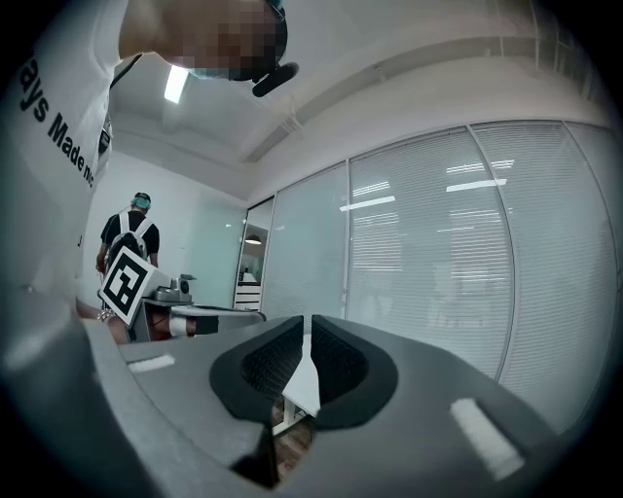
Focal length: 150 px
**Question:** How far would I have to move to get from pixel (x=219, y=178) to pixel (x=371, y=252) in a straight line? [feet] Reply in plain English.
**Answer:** Approximately 9.8 feet.

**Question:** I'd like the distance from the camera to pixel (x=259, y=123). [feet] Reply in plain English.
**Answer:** Somewhere near 6.7 feet.

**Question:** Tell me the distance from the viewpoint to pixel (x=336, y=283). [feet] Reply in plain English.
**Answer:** It's roughly 3.9 feet from the lens.

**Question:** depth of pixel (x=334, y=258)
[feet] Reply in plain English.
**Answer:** 4.2 feet, roughly.

